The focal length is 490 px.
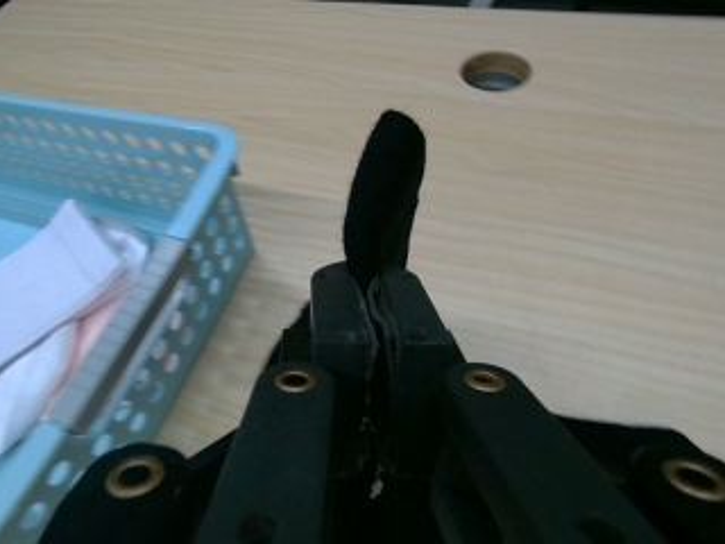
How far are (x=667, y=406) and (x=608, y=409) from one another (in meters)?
0.024

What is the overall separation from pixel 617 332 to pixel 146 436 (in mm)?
230

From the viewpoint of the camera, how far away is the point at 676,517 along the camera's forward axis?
0.055 m

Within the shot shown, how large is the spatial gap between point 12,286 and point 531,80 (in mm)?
359

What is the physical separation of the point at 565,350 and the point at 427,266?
0.080m

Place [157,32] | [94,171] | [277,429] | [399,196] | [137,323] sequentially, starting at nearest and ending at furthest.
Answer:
[277,429]
[399,196]
[137,323]
[94,171]
[157,32]

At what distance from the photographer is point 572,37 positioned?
0.383 metres

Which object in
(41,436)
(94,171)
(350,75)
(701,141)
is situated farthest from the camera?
(350,75)

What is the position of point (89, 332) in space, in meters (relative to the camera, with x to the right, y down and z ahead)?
(-0.145, 0.032, 0.249)

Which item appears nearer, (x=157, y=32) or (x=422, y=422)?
(x=422, y=422)

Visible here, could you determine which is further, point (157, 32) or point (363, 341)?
point (157, 32)

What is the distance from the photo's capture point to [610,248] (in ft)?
0.905

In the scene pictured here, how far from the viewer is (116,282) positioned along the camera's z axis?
255 mm

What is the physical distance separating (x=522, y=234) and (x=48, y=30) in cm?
50.4

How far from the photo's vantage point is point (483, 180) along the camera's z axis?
309 millimetres

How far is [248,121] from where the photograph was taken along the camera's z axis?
360 millimetres

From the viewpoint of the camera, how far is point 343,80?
0.377 meters

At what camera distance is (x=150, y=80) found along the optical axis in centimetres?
40.3

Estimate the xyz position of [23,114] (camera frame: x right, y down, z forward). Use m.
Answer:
(-0.192, -0.090, 0.261)

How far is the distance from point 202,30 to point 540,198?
340 mm

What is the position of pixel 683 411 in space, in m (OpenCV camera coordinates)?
(0.139, 0.061, 0.227)

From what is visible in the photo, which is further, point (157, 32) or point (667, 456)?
point (157, 32)

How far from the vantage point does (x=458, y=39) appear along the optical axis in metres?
0.395
